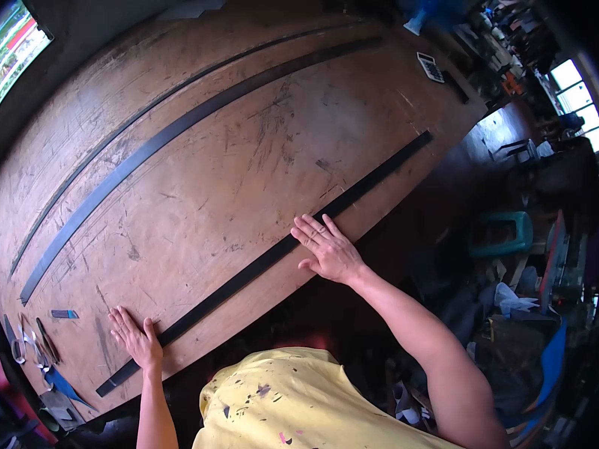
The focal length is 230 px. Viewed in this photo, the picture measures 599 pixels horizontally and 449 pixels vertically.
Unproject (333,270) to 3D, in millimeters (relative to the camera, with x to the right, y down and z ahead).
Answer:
(71, 95, 472)

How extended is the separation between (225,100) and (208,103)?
0.044 meters

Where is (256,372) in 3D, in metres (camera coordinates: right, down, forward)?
(-0.063, 0.233, 0.304)

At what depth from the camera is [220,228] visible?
0.476 m

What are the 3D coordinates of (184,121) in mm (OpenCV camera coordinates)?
(-281, -263, 485)

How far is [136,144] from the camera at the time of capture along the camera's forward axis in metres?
0.454

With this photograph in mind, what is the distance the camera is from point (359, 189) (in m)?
0.545

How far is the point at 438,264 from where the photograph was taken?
4.353 ft

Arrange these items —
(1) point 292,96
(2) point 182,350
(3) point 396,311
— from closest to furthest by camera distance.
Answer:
(3) point 396,311 → (2) point 182,350 → (1) point 292,96

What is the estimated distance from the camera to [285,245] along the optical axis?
0.496m

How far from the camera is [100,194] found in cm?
42.1

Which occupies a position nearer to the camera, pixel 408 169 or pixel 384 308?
pixel 384 308

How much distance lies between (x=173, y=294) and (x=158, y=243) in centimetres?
12.2

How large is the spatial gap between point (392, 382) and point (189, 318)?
1045 mm

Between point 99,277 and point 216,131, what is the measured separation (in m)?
0.468

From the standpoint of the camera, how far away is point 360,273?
0.455 metres

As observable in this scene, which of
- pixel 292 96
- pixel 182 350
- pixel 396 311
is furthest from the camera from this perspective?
pixel 292 96

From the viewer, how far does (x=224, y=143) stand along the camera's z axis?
49.8cm

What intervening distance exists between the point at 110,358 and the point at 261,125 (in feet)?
2.382

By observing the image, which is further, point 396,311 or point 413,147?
point 413,147

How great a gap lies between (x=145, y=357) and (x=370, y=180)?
684 mm

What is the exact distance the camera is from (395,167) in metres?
0.570

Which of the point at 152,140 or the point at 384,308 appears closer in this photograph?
the point at 384,308
